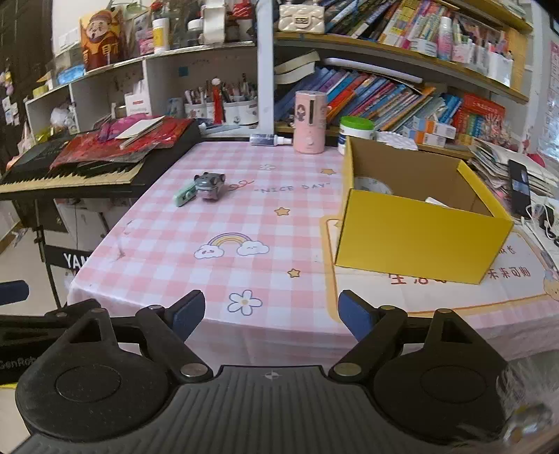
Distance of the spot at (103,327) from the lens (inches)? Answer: The distance from the camera to the spot at (103,327) is 2.6 in.
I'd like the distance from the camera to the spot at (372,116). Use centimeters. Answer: The spot at (372,116) is at a depth of 72.7 cm.
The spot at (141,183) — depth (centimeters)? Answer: Along the camera's viewing axis, the spot at (141,183) is 53.5 cm out.
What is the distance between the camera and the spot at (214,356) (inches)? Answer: The camera is separated from the spot at (214,356) by 12.1 in.
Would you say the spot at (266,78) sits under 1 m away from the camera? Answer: yep
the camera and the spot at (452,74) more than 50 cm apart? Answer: yep
